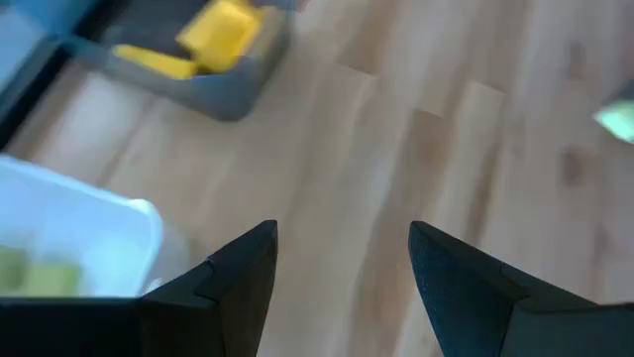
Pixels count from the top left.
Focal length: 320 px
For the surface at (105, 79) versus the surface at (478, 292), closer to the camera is the surface at (478, 292).
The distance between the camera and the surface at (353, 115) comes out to 29.0 cm.
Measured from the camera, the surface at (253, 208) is 26.2 cm away.
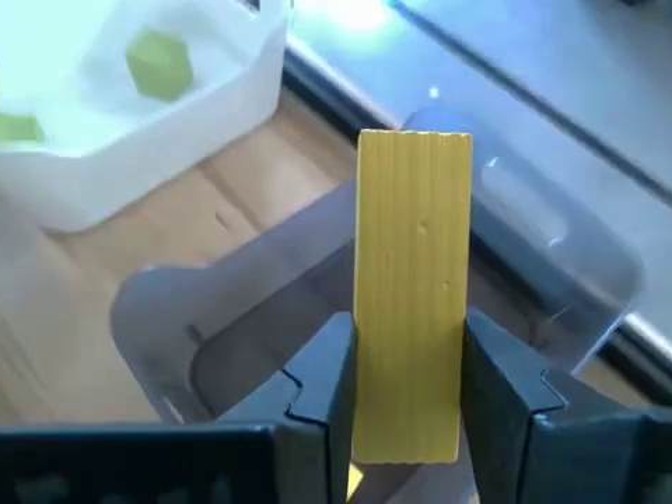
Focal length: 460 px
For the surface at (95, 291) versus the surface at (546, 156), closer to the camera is the surface at (95, 291).
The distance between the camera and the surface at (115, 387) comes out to 23.7 cm.
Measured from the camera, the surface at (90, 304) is 25.8 cm away.
